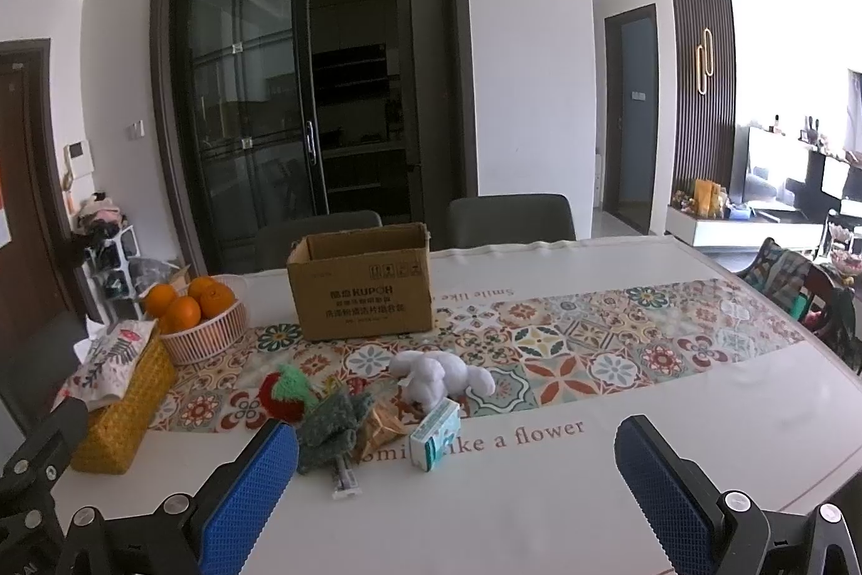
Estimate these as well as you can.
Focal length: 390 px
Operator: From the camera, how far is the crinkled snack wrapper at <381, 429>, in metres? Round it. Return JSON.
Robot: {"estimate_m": 0.43}
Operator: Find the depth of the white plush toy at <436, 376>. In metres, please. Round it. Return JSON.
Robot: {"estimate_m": 0.47}
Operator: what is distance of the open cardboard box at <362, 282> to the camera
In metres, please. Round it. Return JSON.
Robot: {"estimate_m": 0.60}
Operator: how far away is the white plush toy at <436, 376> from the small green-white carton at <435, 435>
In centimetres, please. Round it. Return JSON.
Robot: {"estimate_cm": 9}
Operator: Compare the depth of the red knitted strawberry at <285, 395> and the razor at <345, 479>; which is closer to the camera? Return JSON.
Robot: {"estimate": "razor"}
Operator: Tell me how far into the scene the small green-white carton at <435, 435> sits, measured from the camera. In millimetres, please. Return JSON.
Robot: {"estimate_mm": 396}
